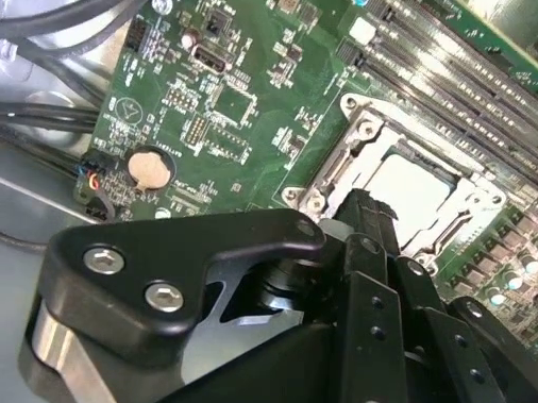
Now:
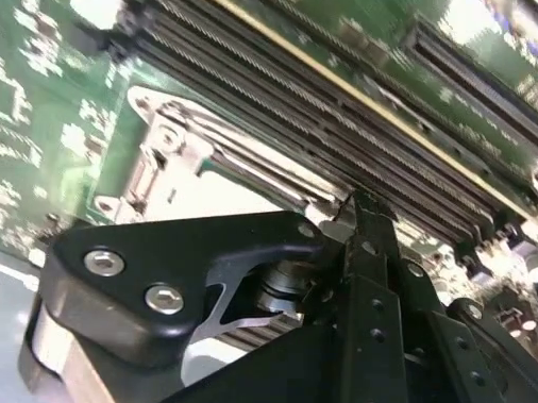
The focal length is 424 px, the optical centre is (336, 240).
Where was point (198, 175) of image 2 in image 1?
[382, 160]
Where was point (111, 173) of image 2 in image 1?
[301, 166]
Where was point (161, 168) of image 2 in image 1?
[353, 156]
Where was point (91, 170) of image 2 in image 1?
[288, 164]
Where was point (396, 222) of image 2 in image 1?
[519, 190]
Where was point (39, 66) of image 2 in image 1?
[277, 81]
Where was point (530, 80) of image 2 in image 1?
out of view
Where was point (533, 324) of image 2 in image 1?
out of view
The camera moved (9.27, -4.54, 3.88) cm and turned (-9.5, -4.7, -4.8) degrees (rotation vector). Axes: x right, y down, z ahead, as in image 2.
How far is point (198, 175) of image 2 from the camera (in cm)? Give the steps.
Same point in image 1: (382, 160)
Lens distortion: small
Without the rotation = (382, 160) rotated by (9.5, 4.7, 4.8) degrees = (431, 89)
Parallax in x = 431 − 198 = 233 px
Pixels from centre = 431 − 336 = 95 px
Depth = (focal length × move right − pixels from centre × move ahead) ÷ parallax = (424 × 9.27 − 95 × 3.88) ÷ 233 = (3930.48 − 368.6) ÷ 233 = 3561.88 ÷ 233 = 15.3 cm
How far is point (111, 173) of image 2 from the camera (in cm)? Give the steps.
Same point in image 1: (301, 166)
Lens distortion: small
Without the rotation = (301, 166) rotated by (9.5, 4.7, 4.8) degrees = (345, 90)
Parallax in x = 345 − 111 = 234 px
Pixels from centre = 345 − 336 = 9 px
Depth = (focal length × move right − pixels from centre × move ahead) ÷ parallax = (424 × 9.27 − 9 × 3.88) ÷ 234 = (3930.48 − 34.92) ÷ 234 = 3895.56 ÷ 234 = 16.6 cm
